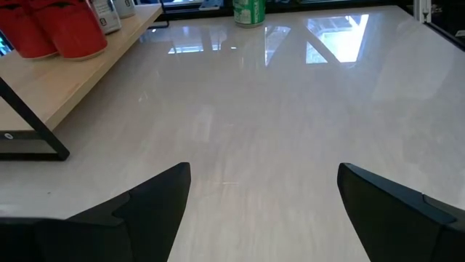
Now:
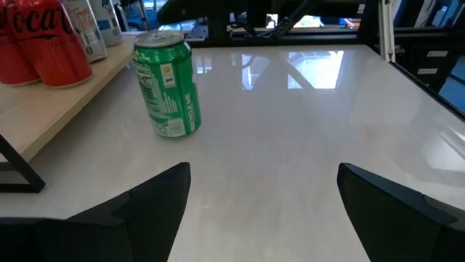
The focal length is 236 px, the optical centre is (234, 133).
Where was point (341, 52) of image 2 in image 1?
[367, 16]
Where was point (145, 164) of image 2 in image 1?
[164, 133]
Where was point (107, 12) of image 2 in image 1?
out of view
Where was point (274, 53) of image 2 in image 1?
[294, 20]
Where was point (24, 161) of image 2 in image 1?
[48, 130]
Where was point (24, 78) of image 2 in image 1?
[42, 51]
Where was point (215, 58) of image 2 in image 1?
[230, 29]
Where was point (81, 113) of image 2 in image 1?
[99, 86]
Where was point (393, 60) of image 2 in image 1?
[428, 20]
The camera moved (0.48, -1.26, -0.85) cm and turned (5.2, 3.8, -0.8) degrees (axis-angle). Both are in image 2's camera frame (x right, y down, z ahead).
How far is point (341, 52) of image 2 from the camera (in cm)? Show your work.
Same point in image 1: (367, 16)
Lens distortion: small
Corrected for the turn = (367, 16) rotated by (-5.2, -3.8, 0.8) degrees = (344, 47)
Parallax in y = 47 - 52 = -5 px, too small to triangulate
Depth: about 52.7 cm
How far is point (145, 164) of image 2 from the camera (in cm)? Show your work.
Same point in image 1: (164, 133)
Lens distortion: small
Corrected for the turn = (164, 133) rotated by (-5.2, -3.8, 0.8) degrees = (146, 154)
Parallax in y = 154 - 164 = -10 px
Pixels from centre = 154 - 133 = 21 px
Depth = (focal length * move down - pixels from centre * move ahead) / parallax = (236 * (-1.26) - 21 * (-0.85)) / (-10) = (-297.36 - (-17.85)) / (-10) = -279.51 / (-10) = 28.0 cm
